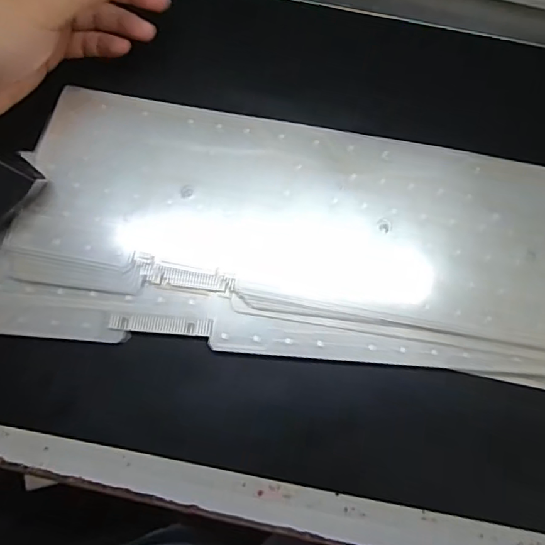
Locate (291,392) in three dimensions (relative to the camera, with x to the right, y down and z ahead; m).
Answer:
(0.012, 0.066, 0.298)

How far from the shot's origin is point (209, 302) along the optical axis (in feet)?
0.991

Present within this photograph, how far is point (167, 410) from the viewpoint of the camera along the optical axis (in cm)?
30.0

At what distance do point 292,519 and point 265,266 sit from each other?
0.138 m

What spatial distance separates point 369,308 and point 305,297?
0.126ft

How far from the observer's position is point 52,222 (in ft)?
0.997

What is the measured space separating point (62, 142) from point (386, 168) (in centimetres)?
21.0

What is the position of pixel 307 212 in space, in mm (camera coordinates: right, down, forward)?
(22, -38, 302)

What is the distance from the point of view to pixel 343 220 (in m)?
0.302

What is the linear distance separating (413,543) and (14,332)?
0.254m

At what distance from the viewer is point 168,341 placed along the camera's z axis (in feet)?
0.995

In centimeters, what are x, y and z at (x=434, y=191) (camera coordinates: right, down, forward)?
(10.4, -5.2, 30.5)

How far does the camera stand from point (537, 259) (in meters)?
0.301

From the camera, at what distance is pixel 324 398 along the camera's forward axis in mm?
298

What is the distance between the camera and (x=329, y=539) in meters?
0.295

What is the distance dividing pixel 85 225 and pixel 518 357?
0.272 metres

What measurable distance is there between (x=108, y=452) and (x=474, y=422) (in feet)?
0.685

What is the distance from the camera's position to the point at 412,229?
0.302 metres
